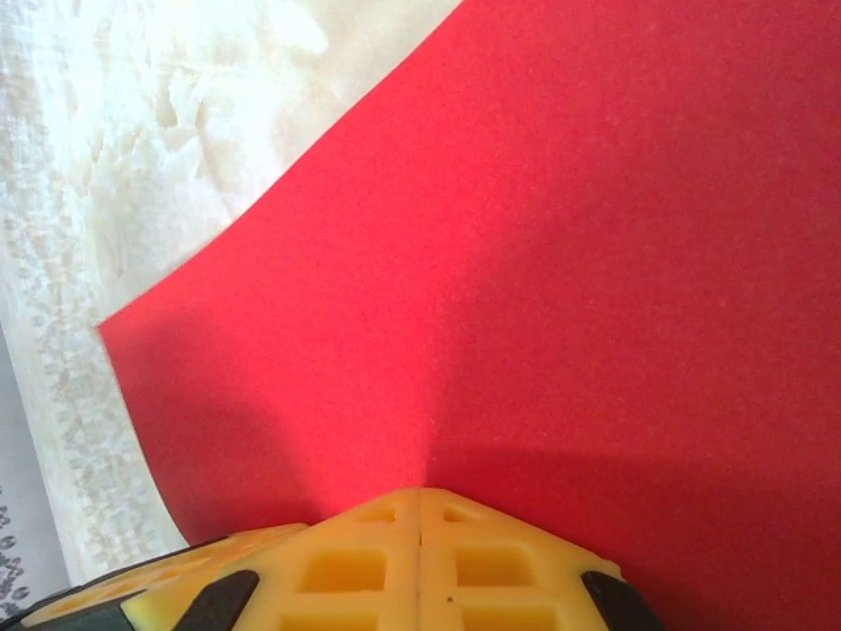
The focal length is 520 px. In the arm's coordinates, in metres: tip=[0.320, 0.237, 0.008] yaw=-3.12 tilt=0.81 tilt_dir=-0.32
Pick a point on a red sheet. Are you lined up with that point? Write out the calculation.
Red sheet: at (539, 289)
Going straight down, the gripper lands at: (429, 513)
Gap right in the picture: about 0.021 m
Gap up in the picture: about 0.044 m
Picture right, in the arm's axes = (cos(yaw), sin(yaw)) = (cos(-3.12), sin(-3.12)) = (-1.000, -0.022)
Picture up, in the arm's axes = (-sin(yaw), cos(yaw)) = (0.022, -1.000)
Move = gap right * picture right + gap up * picture up = 0.021 * (-1.000, -0.022) + 0.044 * (0.022, -1.000) = (-0.020, -0.044) m
Goal = tip + move = (0.320, 0.237) + (-0.020, -0.044) = (0.300, 0.193) m
Distance to move = sqrt((-0.020)^2 + (-0.044)^2) = 0.048 m
Lined up (within 0.02 m)? 0.048 >= 0.02, so no
